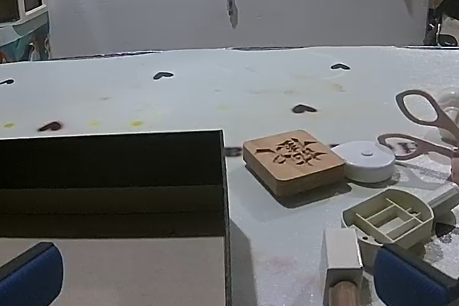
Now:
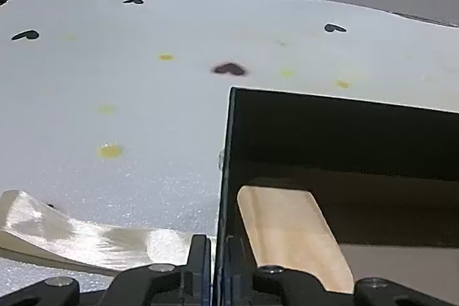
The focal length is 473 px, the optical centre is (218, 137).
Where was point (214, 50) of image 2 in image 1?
[46, 113]
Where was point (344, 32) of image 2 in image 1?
[171, 77]
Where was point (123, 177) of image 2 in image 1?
out of view
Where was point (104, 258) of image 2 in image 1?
out of view
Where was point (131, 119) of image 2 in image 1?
out of view
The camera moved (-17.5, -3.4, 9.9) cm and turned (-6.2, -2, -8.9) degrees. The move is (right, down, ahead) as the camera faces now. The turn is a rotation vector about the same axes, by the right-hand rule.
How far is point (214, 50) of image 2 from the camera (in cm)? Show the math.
Same point in image 1: (46, 113)
Lens distortion: too large to triangulate
Estimated depth ≈ 44.9 cm
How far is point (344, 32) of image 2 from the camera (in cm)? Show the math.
Same point in image 1: (171, 77)
Lens distortion: too large to triangulate
Estimated depth ≈ 53.7 cm
